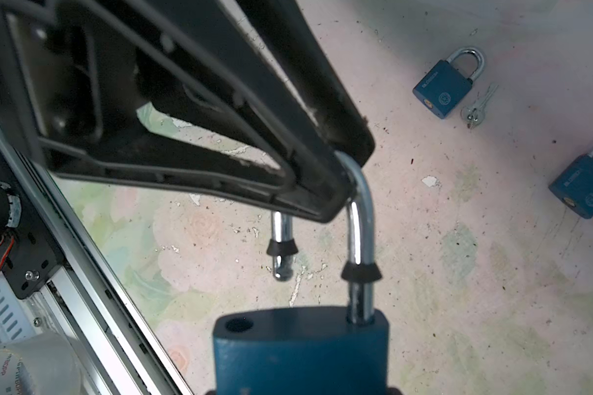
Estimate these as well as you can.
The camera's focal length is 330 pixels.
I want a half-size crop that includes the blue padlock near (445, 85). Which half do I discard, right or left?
left
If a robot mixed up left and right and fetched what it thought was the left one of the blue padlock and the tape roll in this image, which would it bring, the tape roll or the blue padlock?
the blue padlock
